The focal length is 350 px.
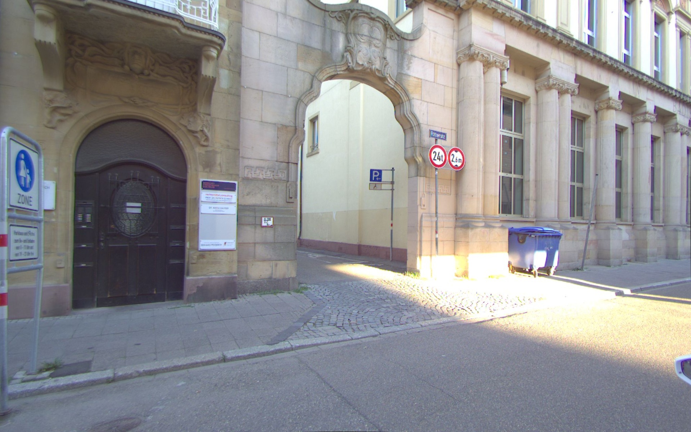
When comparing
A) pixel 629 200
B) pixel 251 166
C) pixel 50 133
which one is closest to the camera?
pixel 50 133

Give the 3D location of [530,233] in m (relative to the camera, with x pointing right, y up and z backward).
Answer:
(5.06, -0.40, -9.82)

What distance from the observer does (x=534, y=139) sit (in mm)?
11678

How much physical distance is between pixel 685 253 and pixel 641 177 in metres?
5.26

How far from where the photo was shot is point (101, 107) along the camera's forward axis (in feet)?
18.0

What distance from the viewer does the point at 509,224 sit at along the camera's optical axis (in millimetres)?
10720

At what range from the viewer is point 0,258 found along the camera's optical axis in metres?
2.93

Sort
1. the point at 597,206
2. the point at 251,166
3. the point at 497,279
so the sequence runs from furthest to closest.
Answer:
1. the point at 597,206
2. the point at 497,279
3. the point at 251,166

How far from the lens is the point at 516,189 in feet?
38.9

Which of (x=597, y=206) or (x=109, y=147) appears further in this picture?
(x=597, y=206)

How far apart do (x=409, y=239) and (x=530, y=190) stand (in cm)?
511

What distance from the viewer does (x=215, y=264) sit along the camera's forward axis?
20.7 feet

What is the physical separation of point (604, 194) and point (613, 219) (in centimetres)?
174

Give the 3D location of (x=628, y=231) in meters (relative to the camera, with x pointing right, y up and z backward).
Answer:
(11.78, -0.52, -14.86)

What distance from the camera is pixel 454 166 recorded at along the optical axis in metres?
9.39

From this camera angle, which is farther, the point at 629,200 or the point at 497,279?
the point at 629,200

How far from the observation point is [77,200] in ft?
18.3

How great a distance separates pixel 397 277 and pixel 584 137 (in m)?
10.0

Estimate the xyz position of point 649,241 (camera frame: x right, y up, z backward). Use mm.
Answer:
(12625, -915, -14833)

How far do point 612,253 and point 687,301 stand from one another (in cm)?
649

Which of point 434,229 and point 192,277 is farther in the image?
point 434,229

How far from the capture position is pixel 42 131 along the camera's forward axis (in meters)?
5.10

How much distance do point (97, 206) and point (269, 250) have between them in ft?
9.60
